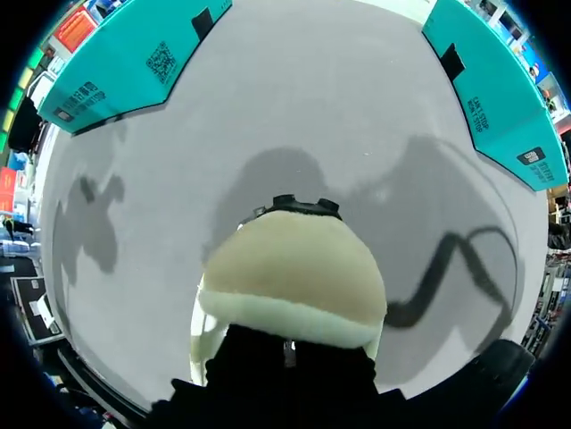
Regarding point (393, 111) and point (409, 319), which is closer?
point (409, 319)

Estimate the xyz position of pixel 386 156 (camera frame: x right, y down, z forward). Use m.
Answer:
(0.088, -0.044, 0.152)

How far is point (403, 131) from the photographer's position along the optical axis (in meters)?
0.155

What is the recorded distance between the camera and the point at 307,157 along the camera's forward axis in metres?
0.154

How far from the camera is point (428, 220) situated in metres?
0.143

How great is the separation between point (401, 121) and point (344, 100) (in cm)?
6.4

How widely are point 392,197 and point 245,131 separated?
142 mm

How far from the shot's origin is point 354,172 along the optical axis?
0.151 meters

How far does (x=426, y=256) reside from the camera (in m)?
0.139

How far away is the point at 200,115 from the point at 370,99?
17.6 centimetres

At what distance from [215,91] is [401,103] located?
20.5cm

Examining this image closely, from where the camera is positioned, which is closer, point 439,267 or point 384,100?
point 439,267

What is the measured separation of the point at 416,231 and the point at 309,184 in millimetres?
107

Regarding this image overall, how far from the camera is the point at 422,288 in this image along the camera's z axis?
0.443 ft

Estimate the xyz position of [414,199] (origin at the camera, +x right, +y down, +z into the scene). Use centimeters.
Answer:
(11.4, -0.5, 14.6)

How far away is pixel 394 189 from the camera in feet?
0.485

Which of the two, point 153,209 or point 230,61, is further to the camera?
point 230,61

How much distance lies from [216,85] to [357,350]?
247 mm

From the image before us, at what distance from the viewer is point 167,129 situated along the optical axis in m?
0.163

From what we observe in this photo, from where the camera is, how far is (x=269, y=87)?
16.5cm

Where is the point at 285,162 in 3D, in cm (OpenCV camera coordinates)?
(-0.4, -3.6, 15.4)
